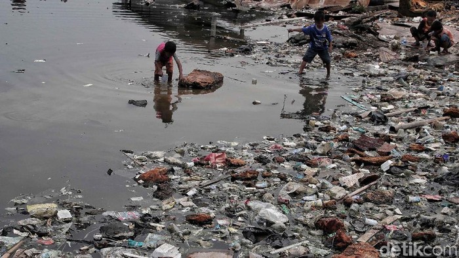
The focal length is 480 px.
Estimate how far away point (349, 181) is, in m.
4.941
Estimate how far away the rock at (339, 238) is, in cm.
382.4
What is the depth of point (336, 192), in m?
4.691
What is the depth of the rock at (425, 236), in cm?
386.3
